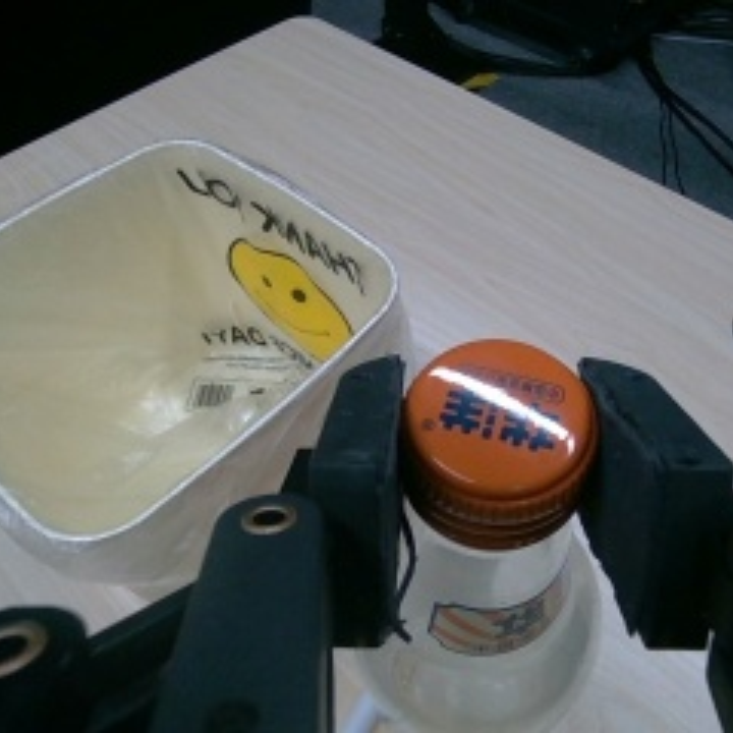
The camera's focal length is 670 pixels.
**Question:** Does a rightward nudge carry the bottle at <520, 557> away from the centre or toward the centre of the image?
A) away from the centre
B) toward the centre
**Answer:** A

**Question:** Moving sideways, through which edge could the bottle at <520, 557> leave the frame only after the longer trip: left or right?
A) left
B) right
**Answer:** A

